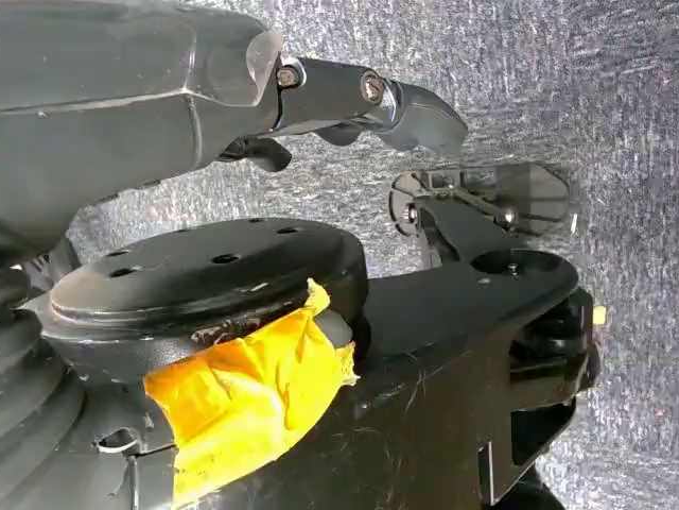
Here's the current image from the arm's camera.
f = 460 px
Find the difference in distance from the camera, the spot at (530, 436) versus the spot at (183, 344). Tell me briefly. -> It's 9.7 cm farther away.
So how far away from us is the spot at (436, 473) in this picture? Tell me briefly. -> About 16.0 cm.
For this image, determine the depth of the spot at (497, 22). Tell me briefly. -> It's about 50.2 cm away.
Measure the spot at (622, 192) to the spot at (431, 342), straight line. Tell me briefly. -> Roughly 44.2 cm in a straight line.
